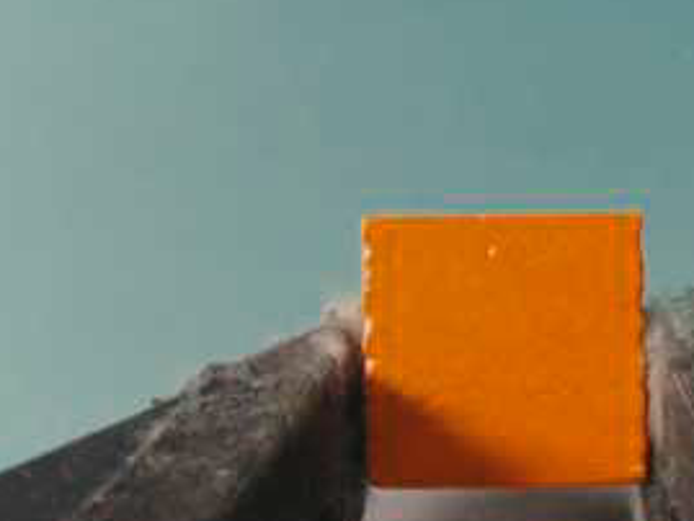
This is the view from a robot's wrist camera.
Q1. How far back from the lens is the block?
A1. 15 centimetres

